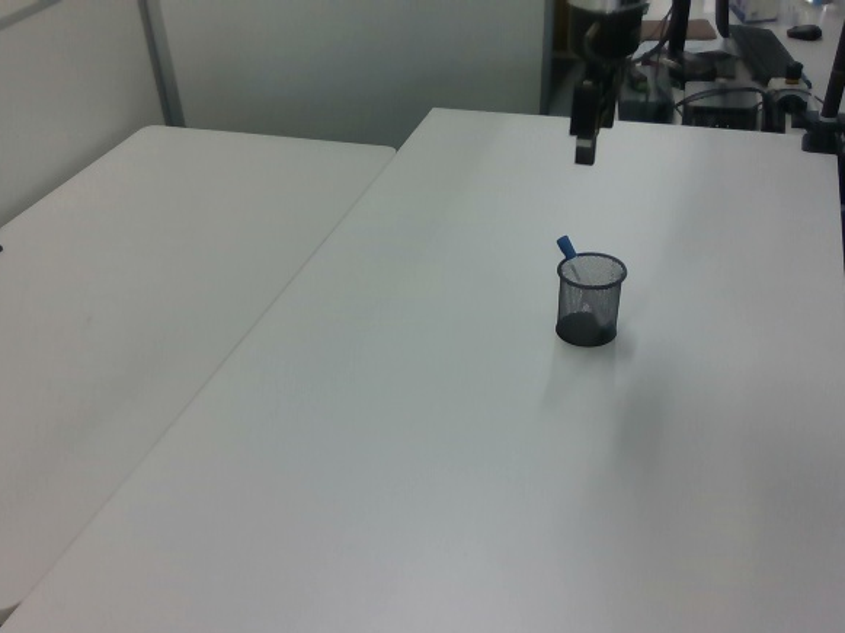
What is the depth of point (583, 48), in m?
0.931
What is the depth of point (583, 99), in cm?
93.0
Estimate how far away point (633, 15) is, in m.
0.909
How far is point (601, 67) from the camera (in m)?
0.935
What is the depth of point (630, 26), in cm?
91.1
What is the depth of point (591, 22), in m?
0.911
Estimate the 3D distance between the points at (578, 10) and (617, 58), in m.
0.065
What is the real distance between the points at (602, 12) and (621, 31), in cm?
2.8
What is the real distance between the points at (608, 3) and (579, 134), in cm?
13.3
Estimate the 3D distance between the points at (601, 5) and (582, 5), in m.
0.020
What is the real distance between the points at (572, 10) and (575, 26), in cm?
1.8
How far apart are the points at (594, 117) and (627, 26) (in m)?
0.094
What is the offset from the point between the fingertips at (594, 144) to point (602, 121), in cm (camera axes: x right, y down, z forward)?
1.6, -3.3, 2.5
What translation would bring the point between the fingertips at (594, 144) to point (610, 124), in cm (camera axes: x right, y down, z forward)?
2.5, -3.0, 2.3
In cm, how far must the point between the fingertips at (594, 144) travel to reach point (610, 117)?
4.7
